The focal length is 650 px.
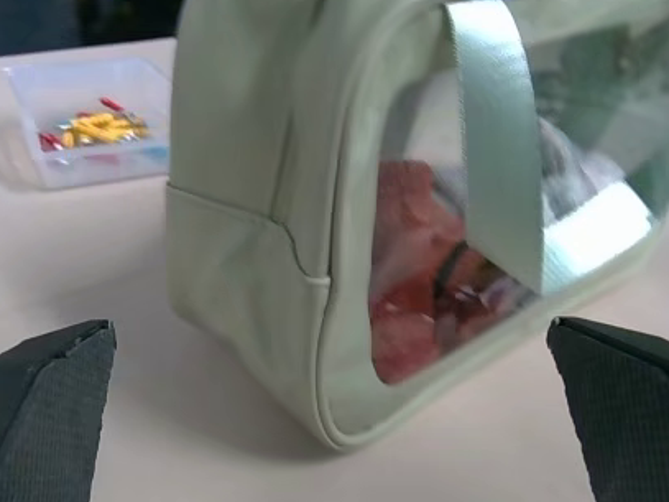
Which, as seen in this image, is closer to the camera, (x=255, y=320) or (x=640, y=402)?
(x=640, y=402)

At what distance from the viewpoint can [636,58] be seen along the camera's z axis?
268mm

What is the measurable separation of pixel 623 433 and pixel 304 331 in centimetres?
11.4

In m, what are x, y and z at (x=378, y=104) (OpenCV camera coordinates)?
(0.011, -0.037, 0.167)

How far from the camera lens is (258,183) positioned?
0.193m

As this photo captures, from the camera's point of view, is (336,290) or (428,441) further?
(428,441)

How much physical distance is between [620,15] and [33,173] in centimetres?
32.4

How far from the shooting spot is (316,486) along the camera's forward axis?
0.205m

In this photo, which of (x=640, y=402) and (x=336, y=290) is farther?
(x=336, y=290)

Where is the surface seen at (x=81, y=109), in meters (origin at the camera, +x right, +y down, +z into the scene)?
(-0.184, -0.103, 0.461)

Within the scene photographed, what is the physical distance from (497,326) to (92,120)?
0.306 metres

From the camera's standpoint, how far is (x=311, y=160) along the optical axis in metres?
0.173

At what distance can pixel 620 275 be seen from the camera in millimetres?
339

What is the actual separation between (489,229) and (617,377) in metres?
0.119

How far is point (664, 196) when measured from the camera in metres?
0.298

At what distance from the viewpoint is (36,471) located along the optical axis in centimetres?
6.6

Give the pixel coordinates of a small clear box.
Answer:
[92, 122]

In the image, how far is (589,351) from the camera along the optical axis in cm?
9.6
